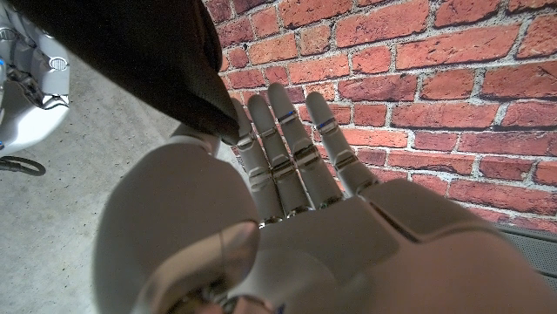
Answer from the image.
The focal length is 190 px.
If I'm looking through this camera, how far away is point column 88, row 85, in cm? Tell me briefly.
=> Roughly 66.7 cm.
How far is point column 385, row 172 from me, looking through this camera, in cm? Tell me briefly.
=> The depth is 63.3 cm.
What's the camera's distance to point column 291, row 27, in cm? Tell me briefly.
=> Depth: 52.9 cm.
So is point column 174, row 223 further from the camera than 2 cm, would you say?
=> Yep
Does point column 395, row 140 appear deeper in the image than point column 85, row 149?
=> Nope
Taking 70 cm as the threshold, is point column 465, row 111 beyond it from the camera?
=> Nope
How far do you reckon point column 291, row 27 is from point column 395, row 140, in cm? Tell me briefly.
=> About 41.5 cm.
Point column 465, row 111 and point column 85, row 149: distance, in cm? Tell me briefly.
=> I'd say 110.9 cm.
